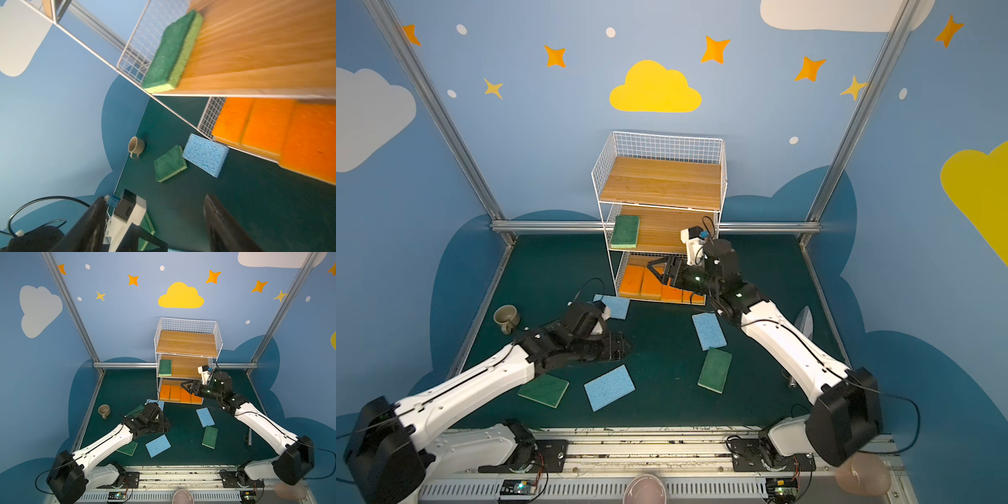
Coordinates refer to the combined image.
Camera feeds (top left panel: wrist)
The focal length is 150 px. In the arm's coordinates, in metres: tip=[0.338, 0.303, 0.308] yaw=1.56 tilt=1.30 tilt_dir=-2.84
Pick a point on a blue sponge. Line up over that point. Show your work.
Blue sponge: pixel (205, 156)
Where the gripper would land: (279, 236)
Gap right in the picture: about -0.087 m
Gap up in the picture: about 0.166 m
Picture right, in the arm's axes = (cos(yaw), sin(yaw)) = (cos(1.56), sin(1.56)) = (0.011, 1.000)
Picture up, in the arm's axes = (-sin(yaw), cos(yaw)) = (-1.000, 0.011)
Move = gap right * picture right + gap up * picture up = -0.087 * (0.011, 1.000) + 0.166 * (-1.000, 0.011) = (-0.167, -0.085) m
Target = tip + move = (0.338, 0.303) + (-0.167, -0.085) = (0.171, 0.218) m
Length of the move = sqrt((-0.167)^2 + (-0.085)^2) = 0.187 m
Lined up to begin with (within 0.02 m)? 0.187 >= 0.02, so no
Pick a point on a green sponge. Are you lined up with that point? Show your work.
Green sponge: pixel (170, 163)
Where the gripper would land: (279, 236)
Gap right in the picture: about -0.205 m
Gap up in the picture: about 0.189 m
Picture right, in the arm's axes = (cos(yaw), sin(yaw)) = (cos(1.56), sin(1.56)) = (0.011, 1.000)
Picture up, in the arm's axes = (-sin(yaw), cos(yaw)) = (-1.000, 0.011)
Move = gap right * picture right + gap up * picture up = -0.205 * (0.011, 1.000) + 0.189 * (-1.000, 0.011) = (-0.191, -0.203) m
Target = tip + move = (0.338, 0.303) + (-0.191, -0.203) = (0.147, 0.100) m
Length of the move = sqrt((-0.191)^2 + (-0.203)^2) = 0.279 m
Lined up (within 0.02 m)? 0.279 >= 0.02, so no
